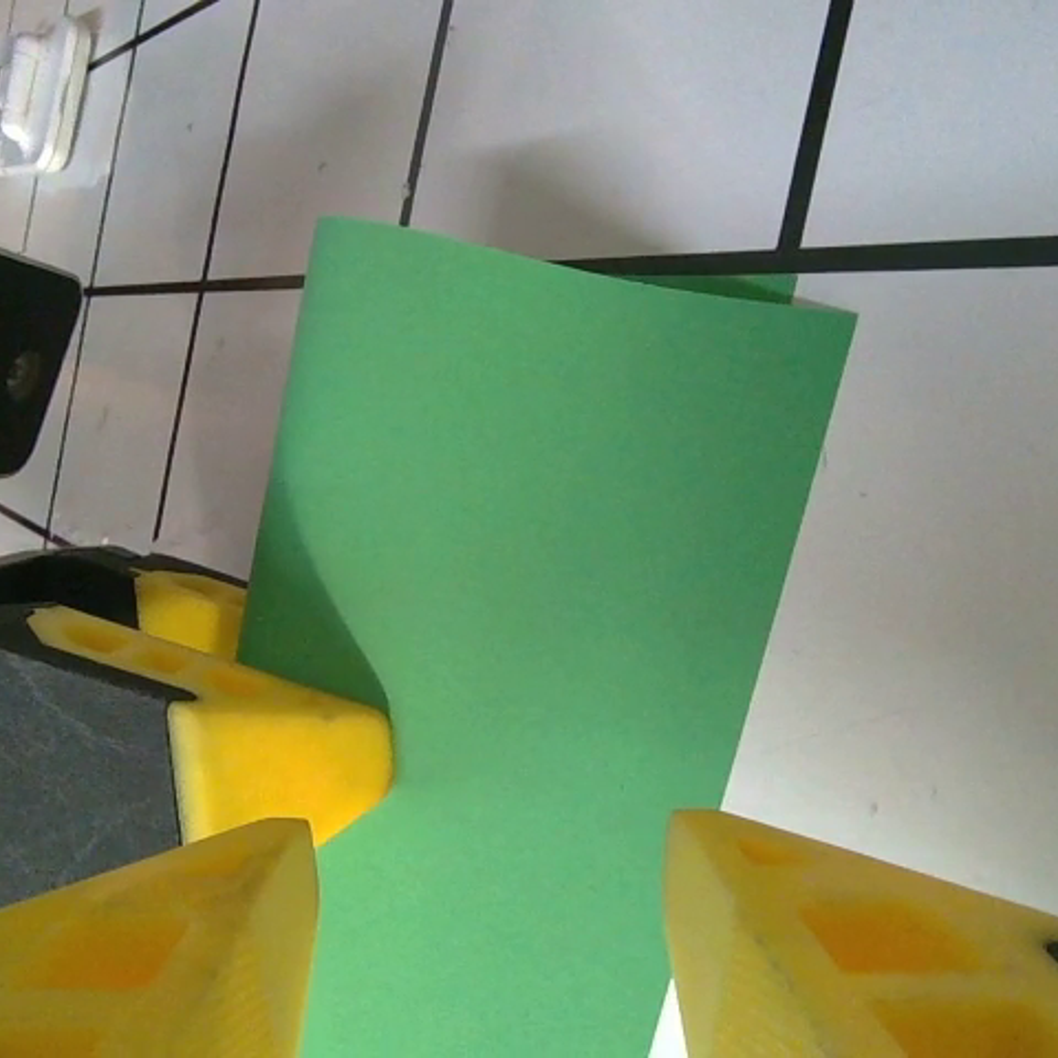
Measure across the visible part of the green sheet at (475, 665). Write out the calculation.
Actual size ≈ 8.8 cm
Edges: (246, 622), (744, 717)
Apparent size = √((744 - 246)² + (717 - 622)²) = 507 px
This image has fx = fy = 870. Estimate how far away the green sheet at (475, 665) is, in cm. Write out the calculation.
Distance from the camera = focal length · actual size / apparent size = 870 · 8.8 / 507 = 15.1 cm
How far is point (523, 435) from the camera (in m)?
0.146
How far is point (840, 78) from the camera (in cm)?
13.1
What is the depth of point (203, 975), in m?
0.062
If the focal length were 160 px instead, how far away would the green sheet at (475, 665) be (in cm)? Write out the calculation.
Distance from the camera = focal length · actual size / apparent size = 160 · 8.8 / 507 = 2.8 cm
